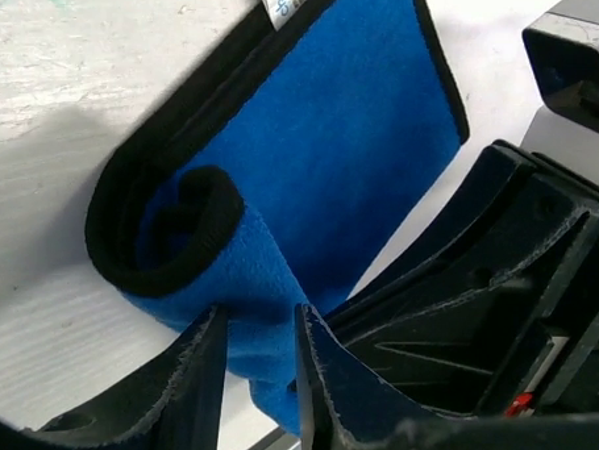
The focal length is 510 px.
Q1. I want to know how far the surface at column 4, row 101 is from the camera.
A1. The surface at column 4, row 101 has a depth from the camera of 5.2 inches.

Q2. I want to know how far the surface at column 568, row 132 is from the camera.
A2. The surface at column 568, row 132 has a depth from the camera of 7.8 inches.

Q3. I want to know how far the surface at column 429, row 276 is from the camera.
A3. The surface at column 429, row 276 has a depth from the camera of 7.7 inches.

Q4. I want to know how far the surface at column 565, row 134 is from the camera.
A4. The surface at column 565, row 134 has a depth from the camera of 7.9 inches.

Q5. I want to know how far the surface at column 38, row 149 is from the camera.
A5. The surface at column 38, row 149 has a depth from the camera of 5.6 inches.

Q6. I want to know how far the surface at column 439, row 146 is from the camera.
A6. The surface at column 439, row 146 has a depth from the camera of 11.4 inches.

